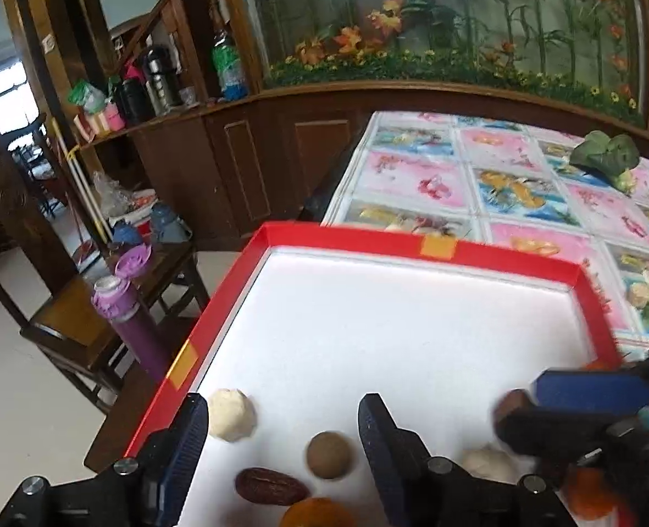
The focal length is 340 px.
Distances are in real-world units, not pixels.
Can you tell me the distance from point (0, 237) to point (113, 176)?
7.970ft

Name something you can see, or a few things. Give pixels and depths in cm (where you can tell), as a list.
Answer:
- red tray [398,326]: 20.8 cm
- brown ball [329,455]: 12.8 cm
- window [7,105]

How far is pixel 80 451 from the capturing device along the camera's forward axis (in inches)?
32.42

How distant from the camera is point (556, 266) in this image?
217 mm

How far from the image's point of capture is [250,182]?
1.494 metres

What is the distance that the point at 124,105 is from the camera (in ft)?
4.040

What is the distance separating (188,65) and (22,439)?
5.826 feet

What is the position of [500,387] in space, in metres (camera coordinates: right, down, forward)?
(0.104, 0.066, 0.167)

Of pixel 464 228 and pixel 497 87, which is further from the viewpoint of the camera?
pixel 497 87

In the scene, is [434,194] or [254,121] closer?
[434,194]

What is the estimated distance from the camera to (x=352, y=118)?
1.278 m

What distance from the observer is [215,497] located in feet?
0.413

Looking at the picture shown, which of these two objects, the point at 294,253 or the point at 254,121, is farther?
the point at 254,121

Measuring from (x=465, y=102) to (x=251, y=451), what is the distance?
1.342 metres

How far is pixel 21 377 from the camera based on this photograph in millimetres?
1111

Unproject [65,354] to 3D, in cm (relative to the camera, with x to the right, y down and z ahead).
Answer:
(-57.7, 18.6, 57.7)

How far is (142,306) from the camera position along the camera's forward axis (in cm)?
44.6

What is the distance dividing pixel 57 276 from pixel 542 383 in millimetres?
1064
